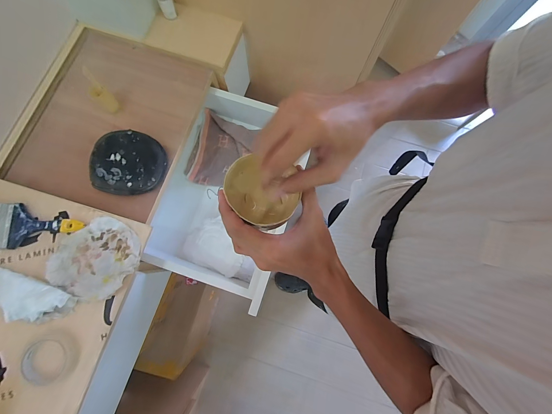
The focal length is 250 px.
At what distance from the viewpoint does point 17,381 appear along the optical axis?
0.486 m

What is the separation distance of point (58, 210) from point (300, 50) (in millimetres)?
748

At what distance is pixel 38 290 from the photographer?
483 mm

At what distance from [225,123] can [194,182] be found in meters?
0.201

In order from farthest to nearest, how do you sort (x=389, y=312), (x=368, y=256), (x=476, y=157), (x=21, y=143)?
(x=21, y=143), (x=368, y=256), (x=389, y=312), (x=476, y=157)

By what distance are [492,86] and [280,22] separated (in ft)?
1.899

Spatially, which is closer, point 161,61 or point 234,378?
point 161,61

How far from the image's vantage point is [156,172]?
567 mm

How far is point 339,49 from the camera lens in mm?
711

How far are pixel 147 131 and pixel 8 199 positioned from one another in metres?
0.315

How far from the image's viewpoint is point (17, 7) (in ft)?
2.057

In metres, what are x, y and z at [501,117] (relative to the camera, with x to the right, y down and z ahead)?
(0.238, -0.095, 0.260)

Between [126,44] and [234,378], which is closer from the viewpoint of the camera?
[126,44]

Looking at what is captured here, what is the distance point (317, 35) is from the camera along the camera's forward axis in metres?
0.684

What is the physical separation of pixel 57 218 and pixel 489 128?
2.492ft

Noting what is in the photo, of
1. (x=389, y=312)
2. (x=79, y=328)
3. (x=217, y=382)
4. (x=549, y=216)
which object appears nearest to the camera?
(x=549, y=216)

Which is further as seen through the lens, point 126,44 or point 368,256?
point 126,44

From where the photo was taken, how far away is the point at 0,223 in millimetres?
509

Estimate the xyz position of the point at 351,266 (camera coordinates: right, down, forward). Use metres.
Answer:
(0.134, 0.105, 0.446)

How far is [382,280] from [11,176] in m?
0.833

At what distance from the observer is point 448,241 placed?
26.6 centimetres

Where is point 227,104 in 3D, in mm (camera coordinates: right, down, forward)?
(-138, -293, 705)

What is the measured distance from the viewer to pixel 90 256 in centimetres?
51.2
